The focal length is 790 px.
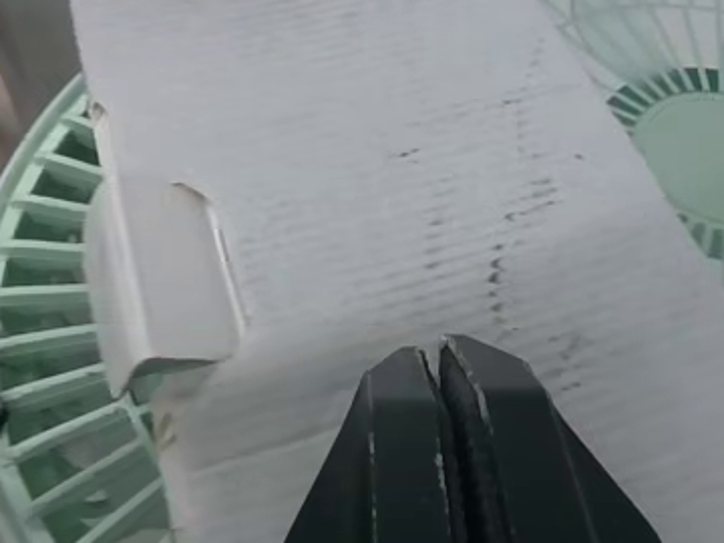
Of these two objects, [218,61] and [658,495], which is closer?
[658,495]

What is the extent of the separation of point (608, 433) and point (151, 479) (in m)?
0.065

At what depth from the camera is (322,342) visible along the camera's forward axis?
0.332 ft

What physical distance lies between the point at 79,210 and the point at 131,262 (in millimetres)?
43

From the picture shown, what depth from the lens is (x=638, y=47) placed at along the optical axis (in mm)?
136

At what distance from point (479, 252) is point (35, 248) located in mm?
73

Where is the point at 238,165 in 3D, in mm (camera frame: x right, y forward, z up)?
(-19, 119, 16)

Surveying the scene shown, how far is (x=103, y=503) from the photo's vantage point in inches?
4.39

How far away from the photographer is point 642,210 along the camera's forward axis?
114 millimetres

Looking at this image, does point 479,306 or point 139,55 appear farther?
point 139,55

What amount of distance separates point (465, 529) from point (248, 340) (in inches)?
1.68

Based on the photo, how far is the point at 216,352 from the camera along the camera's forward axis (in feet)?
0.327

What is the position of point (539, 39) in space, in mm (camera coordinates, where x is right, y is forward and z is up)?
(31, 137, 40)

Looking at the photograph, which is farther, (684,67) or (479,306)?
(684,67)

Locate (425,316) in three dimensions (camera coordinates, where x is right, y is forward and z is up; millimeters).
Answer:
(8, 104, -6)

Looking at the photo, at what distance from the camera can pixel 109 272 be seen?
104 mm

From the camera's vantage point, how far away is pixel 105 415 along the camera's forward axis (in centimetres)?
11.9

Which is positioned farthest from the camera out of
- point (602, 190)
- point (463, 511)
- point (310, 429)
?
point (602, 190)

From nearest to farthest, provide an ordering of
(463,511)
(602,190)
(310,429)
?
1. (463,511)
2. (310,429)
3. (602,190)

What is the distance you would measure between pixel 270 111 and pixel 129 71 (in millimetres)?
26

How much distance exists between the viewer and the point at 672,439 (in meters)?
0.093

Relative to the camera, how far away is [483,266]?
108 mm

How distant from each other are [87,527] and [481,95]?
0.291 ft
